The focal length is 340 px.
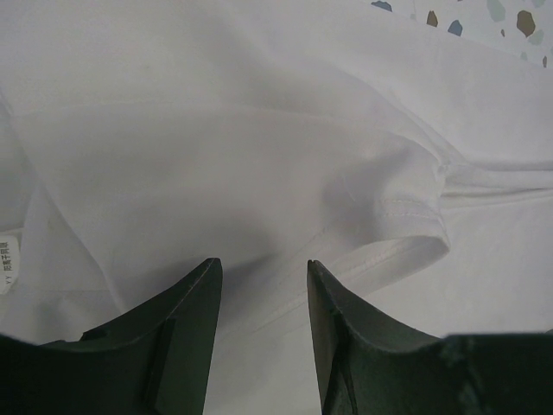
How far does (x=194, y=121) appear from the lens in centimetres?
15.2

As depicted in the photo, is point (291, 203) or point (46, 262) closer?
point (46, 262)

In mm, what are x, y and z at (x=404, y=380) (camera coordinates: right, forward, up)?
(17, 45, -23)

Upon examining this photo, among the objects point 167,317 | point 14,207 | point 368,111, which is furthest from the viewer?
point 368,111

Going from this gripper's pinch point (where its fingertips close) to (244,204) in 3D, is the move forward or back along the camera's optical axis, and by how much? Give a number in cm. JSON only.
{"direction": "forward", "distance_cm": 1.9}

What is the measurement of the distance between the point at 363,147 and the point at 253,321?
4.43 inches

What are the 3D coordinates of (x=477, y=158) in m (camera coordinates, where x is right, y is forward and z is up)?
(0.136, 0.233, 0.036)

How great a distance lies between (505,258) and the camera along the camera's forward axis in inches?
10.41

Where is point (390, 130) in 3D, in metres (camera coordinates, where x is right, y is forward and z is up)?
(0.063, 0.195, 0.046)

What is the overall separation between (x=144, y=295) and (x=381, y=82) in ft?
0.55

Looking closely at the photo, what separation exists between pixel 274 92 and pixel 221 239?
76 millimetres

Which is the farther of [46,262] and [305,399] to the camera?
[305,399]

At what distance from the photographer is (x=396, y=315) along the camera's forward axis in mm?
223

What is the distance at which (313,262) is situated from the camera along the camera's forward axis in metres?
0.14

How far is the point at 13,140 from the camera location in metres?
0.13

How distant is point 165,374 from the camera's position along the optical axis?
0.239ft

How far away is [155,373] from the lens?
6.7 centimetres

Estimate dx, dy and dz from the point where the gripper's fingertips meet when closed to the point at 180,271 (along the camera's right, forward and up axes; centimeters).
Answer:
(-4.0, 1.1, -0.5)

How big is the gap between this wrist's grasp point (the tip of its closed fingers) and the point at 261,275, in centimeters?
3.0

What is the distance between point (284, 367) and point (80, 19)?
193 millimetres

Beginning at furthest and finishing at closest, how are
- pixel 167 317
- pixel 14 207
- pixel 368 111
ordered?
pixel 368 111 > pixel 14 207 > pixel 167 317

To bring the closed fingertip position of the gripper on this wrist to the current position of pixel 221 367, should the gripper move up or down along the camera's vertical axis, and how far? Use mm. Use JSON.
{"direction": "down", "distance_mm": 58}

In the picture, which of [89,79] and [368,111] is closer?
[89,79]

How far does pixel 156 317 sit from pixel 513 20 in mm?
286

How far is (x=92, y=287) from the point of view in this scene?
5.67 inches

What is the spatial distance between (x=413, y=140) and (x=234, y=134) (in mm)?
108

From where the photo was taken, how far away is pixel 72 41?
12.8cm
